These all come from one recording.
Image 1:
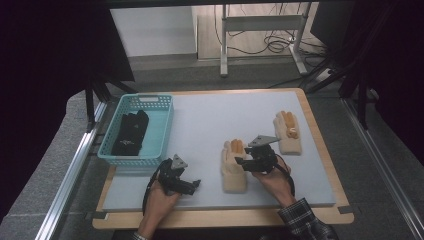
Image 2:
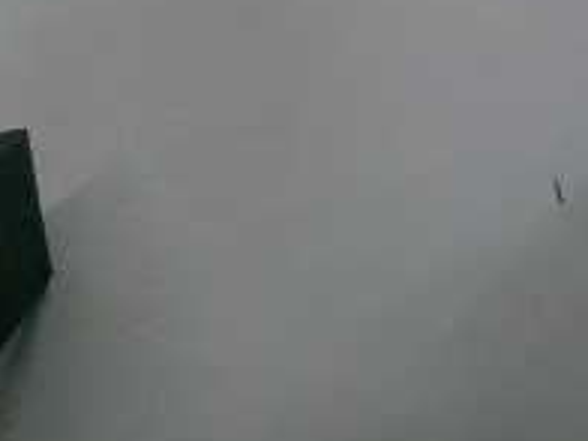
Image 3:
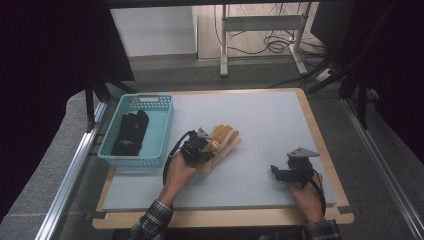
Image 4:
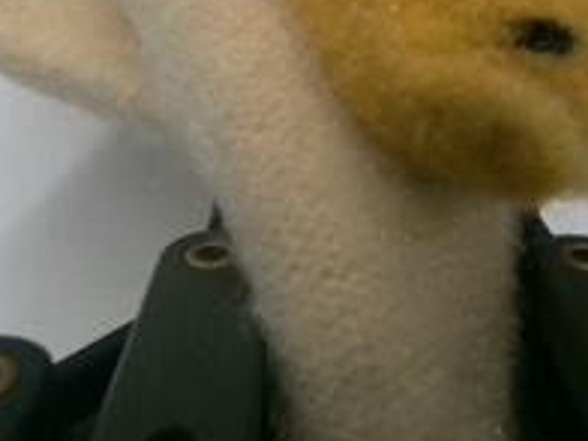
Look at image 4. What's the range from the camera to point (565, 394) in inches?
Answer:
2.8
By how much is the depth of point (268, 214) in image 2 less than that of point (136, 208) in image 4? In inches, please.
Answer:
2.3
